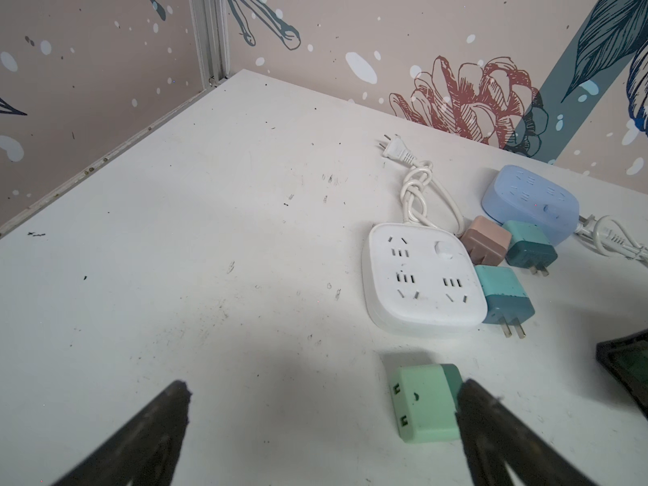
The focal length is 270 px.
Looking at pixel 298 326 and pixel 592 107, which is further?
pixel 592 107

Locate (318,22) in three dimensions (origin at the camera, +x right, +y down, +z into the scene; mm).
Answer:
(-9, -340, 441)

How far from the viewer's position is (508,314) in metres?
0.238

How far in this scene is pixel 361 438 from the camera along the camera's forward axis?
18.5 centimetres

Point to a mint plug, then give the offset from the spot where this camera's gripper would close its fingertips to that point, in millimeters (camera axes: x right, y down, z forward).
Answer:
[422, 402], offset (65, 47, 84)

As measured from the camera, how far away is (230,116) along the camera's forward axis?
0.396m

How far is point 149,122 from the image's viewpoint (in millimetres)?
432

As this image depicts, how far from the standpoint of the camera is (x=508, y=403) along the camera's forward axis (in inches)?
8.41

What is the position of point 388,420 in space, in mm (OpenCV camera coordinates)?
(45, 115, 194)

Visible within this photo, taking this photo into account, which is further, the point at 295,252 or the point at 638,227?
the point at 638,227

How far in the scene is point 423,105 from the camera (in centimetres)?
48.0

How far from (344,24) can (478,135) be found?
0.291m

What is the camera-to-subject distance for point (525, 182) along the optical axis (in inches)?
13.92

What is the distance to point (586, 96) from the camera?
41.6cm

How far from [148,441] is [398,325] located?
0.588 feet

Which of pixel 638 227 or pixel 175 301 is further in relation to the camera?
pixel 638 227

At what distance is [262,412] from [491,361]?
0.615 feet

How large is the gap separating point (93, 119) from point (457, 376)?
481 millimetres
